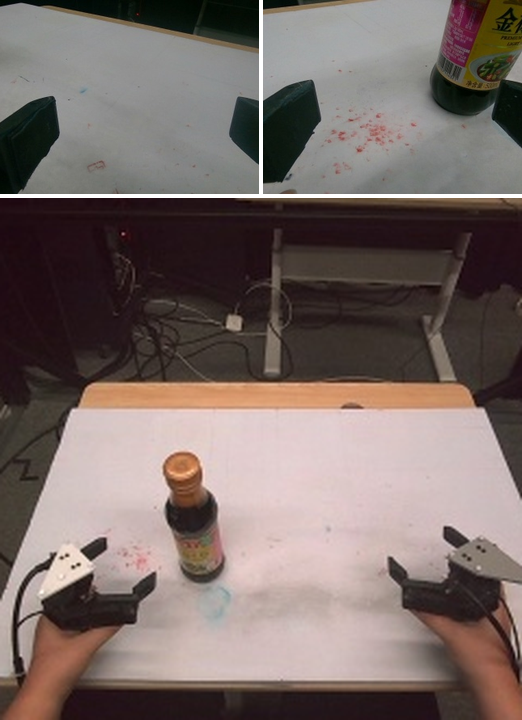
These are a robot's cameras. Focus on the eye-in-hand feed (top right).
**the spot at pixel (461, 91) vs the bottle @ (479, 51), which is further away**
The spot at pixel (461, 91) is further.

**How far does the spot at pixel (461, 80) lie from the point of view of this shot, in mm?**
Looks like 172 millimeters.

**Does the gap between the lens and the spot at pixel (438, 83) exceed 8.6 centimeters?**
yes

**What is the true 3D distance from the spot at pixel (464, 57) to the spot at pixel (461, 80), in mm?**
It comes to 24 millimeters.

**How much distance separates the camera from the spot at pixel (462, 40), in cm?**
Somewhere near 15.2 centimeters.

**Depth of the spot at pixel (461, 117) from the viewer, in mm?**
201 millimeters or so.

